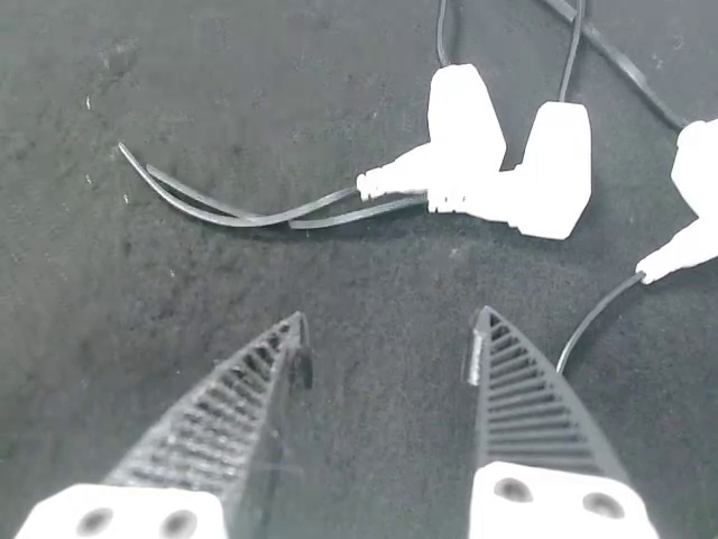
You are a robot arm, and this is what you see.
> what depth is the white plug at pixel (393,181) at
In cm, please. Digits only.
20.3
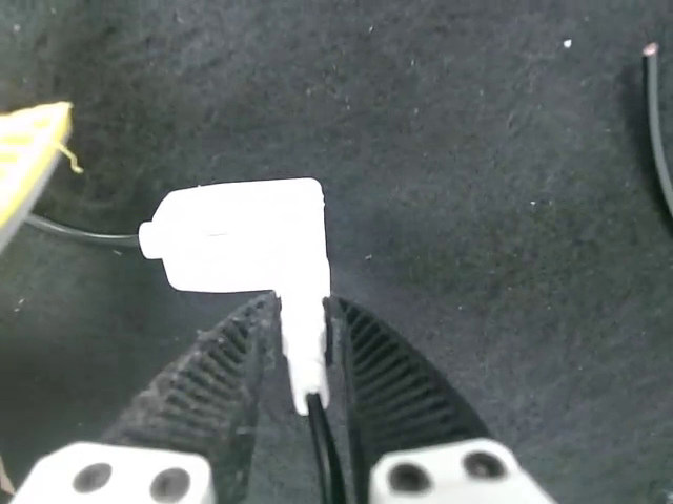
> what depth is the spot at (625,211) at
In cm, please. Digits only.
14.4
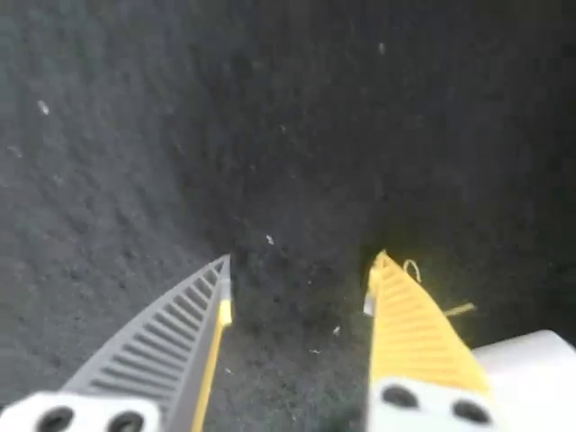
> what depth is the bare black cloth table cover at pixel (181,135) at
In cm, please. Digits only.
11.6
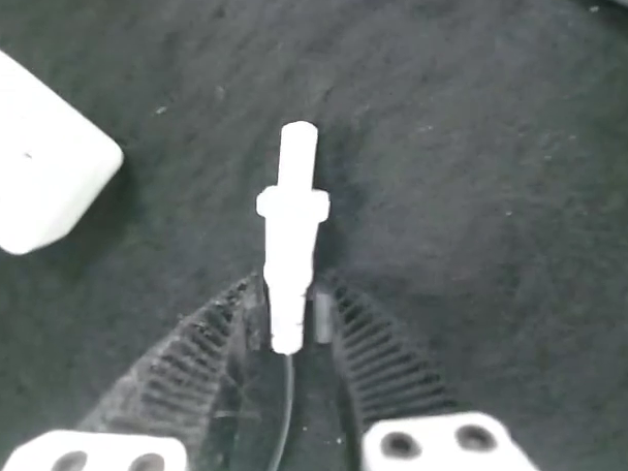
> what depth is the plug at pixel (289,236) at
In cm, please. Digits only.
10.5
